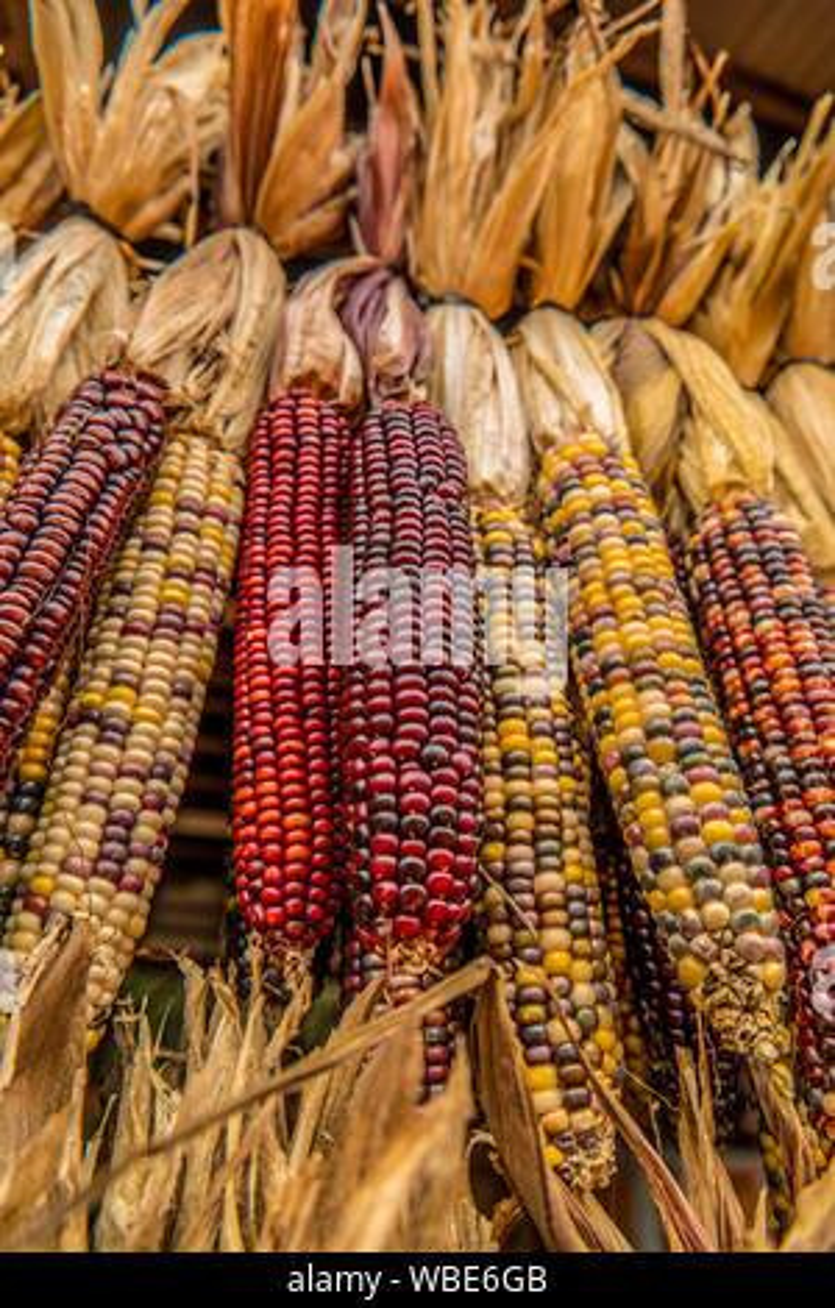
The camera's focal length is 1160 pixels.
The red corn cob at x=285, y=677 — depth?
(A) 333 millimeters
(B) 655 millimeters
A
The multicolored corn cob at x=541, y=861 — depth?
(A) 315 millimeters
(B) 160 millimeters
A
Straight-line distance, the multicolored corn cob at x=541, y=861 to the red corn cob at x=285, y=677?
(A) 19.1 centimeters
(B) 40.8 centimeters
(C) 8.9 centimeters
C
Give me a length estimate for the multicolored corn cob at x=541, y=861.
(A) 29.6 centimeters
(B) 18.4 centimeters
B
